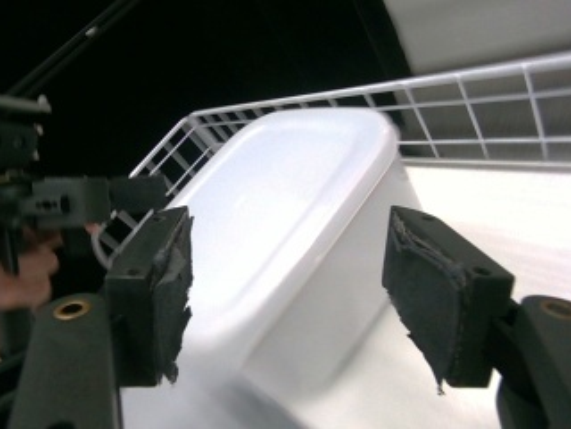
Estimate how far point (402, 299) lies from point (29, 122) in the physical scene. 280 millimeters.
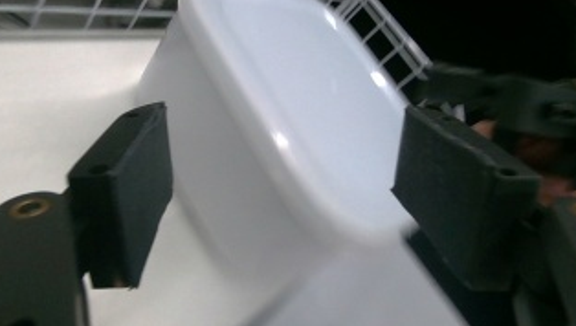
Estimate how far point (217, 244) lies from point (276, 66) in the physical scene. 185 millimeters.
